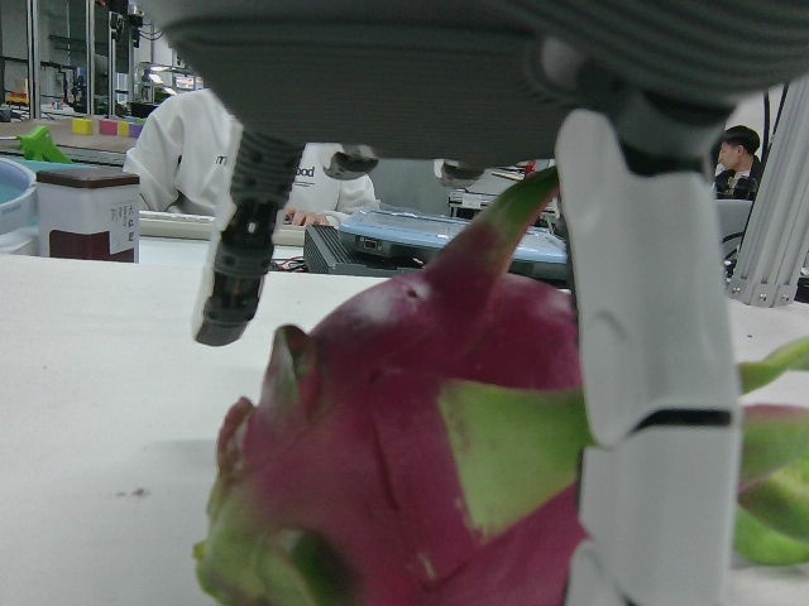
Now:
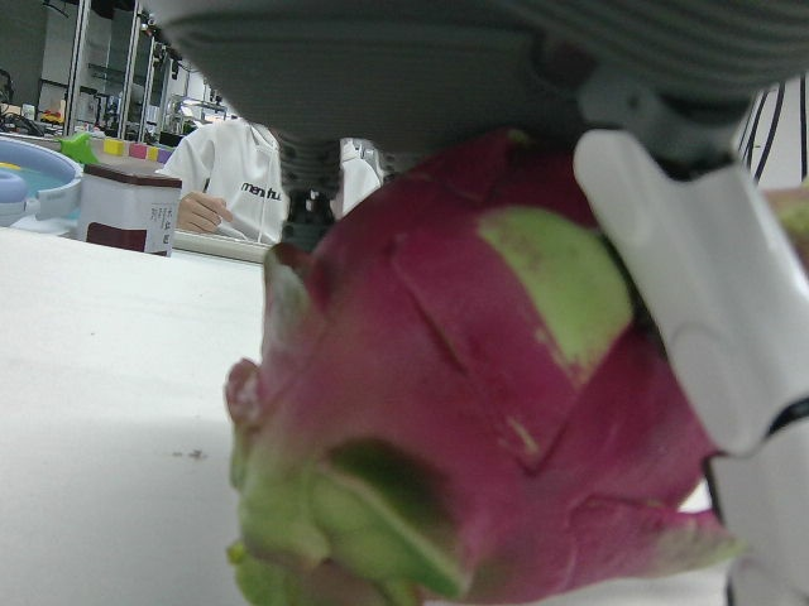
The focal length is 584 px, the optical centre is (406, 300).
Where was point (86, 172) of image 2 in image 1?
[39, 180]
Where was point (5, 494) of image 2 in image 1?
out of view
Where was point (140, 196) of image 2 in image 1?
[98, 198]
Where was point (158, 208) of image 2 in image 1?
[118, 208]
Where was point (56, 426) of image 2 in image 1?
[5, 479]
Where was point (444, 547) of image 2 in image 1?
out of view
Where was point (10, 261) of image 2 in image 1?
out of view
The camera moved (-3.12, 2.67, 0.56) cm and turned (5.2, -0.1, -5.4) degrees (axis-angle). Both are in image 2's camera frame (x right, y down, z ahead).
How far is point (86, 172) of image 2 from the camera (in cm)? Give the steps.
Match in image 1: (39, 180)
Lens distortion: small
Corrected for the turn = (39, 180) rotated by (-5.2, 0.1, 5.4) degrees = (57, 201)
Parallax in x = 57 - 86 = -29 px
Pixels from centre = 57 - 406 = -349 px
Depth = (focal length * move right - pixels from centre * move ahead) / parallax = (584 * (-3.12) - (-349) * 0.56) / (-29) = (-1822.08 - (-195.44)) / (-29) = -1626.64 / (-29) = 56.1 cm
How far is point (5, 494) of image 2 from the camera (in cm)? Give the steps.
Match in image 1: out of view, so can't triangulate
Depth: about 15.8 cm
